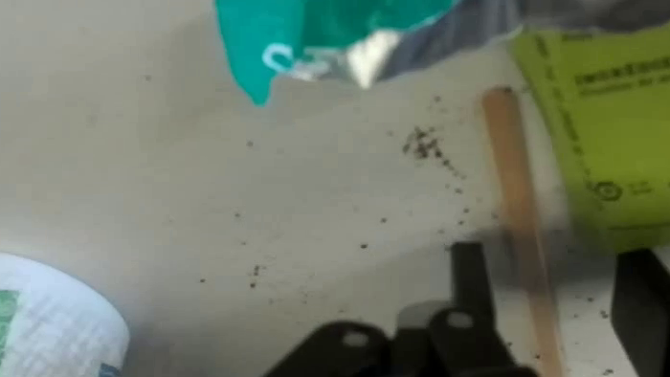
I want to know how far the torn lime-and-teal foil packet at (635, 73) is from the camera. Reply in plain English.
In camera coordinates, the torn lime-and-teal foil packet at (635, 73) has a depth of 12.0 centimetres.
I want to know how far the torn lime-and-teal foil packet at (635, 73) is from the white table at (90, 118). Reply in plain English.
In the real scene, the torn lime-and-teal foil packet at (635, 73) and the white table at (90, 118) are separated by 11.3 centimetres, point to point.
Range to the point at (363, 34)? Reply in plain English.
The camera is separated from the point at (363, 34) by 12.0 centimetres.
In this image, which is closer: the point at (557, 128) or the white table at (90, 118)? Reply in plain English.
Of the point at (557, 128) and the white table at (90, 118), nearest the camera position is the point at (557, 128).
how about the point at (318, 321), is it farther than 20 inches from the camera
No
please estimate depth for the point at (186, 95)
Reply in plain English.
The point at (186, 95) has a depth from the camera of 15.1 centimetres.
